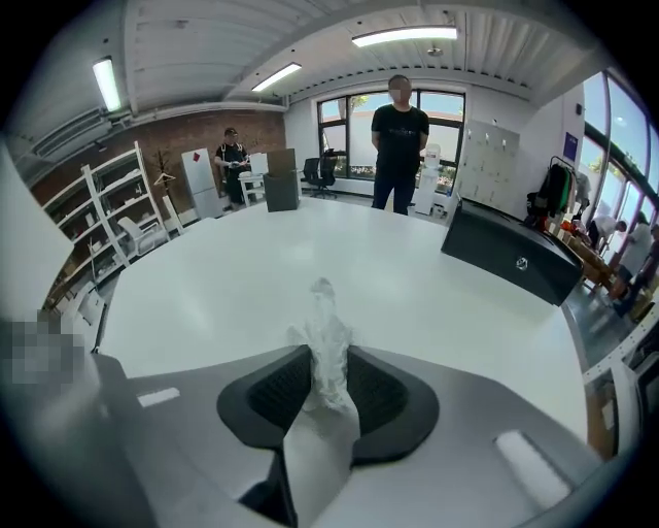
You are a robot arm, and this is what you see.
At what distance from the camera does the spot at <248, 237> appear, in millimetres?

The spot at <248, 237> sits about 277 millimetres away.

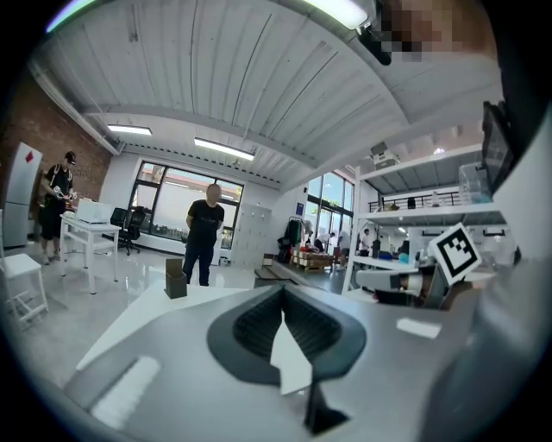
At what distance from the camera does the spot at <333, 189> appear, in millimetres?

The spot at <333, 189> sits about 6083 millimetres away.

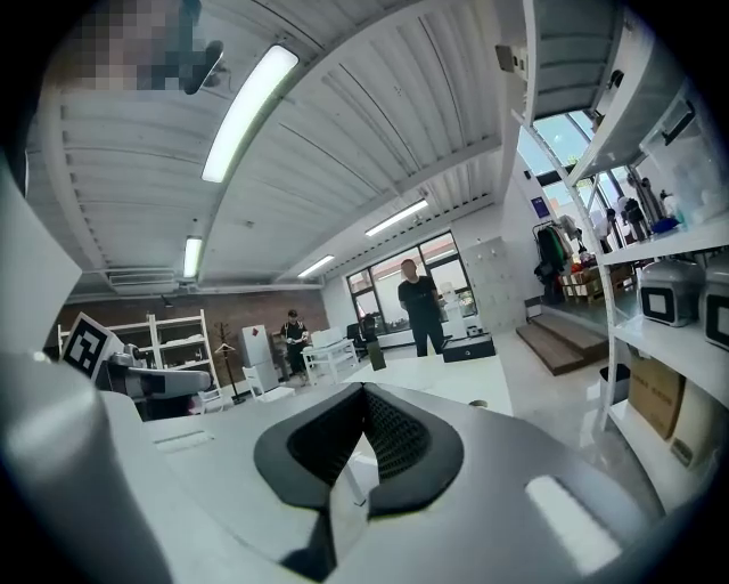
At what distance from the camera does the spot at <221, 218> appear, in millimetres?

The spot at <221, 218> sits about 1660 millimetres away.

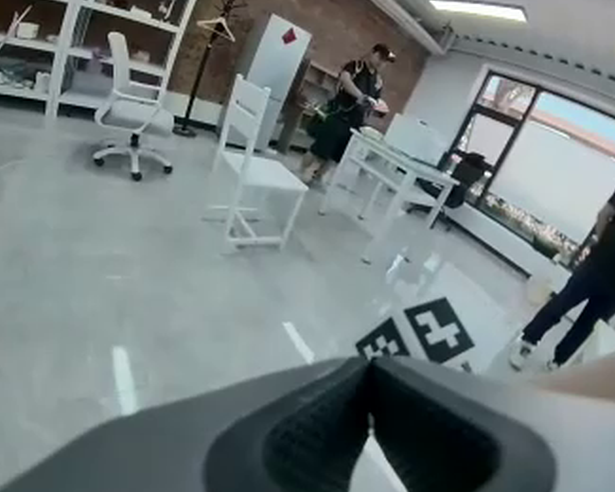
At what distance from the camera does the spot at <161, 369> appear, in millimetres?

The spot at <161, 369> sits about 910 millimetres away.

